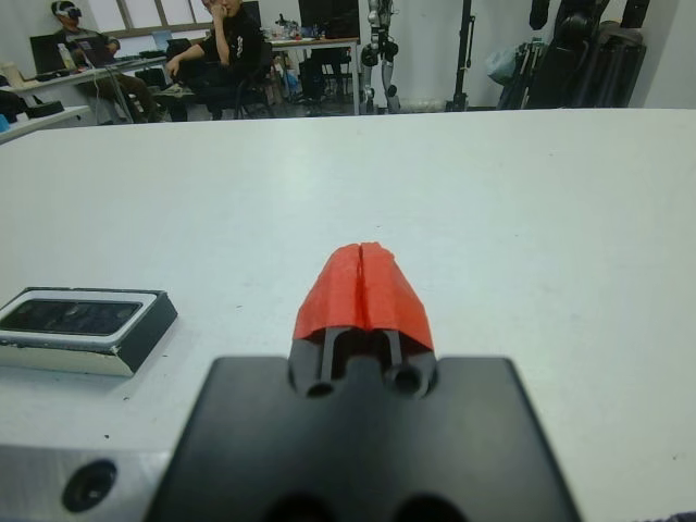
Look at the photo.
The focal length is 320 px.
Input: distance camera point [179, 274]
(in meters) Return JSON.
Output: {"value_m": 0.25}
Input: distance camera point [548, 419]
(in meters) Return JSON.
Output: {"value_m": 0.14}
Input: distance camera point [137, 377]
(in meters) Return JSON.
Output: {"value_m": 0.17}
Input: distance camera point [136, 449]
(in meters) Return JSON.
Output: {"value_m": 0.14}
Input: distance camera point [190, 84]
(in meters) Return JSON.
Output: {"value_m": 2.12}
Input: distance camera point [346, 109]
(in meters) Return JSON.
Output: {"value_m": 2.95}
